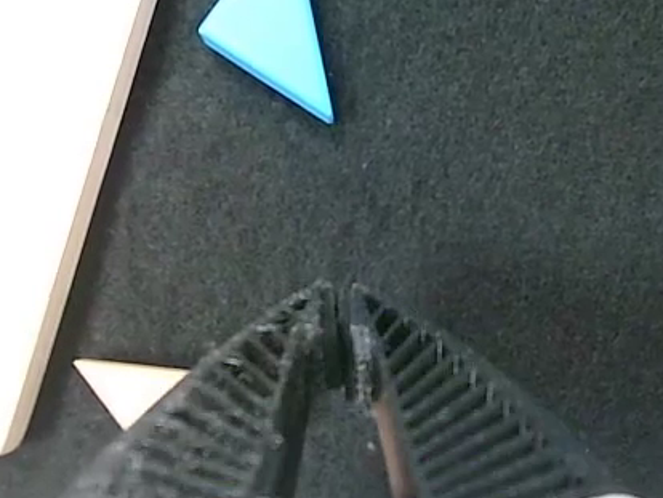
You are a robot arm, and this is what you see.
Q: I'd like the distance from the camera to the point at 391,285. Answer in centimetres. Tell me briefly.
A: I'd estimate 15.8 cm.
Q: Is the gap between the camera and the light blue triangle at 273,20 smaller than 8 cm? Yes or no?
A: no
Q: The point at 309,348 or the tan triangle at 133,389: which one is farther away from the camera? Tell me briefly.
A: The tan triangle at 133,389 is deeper.
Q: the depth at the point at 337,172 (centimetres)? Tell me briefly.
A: Somewhere near 16.0 cm.
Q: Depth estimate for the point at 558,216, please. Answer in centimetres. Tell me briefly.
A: That's 15.8 cm.
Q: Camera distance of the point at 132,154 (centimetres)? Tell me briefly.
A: Around 16.1 cm.
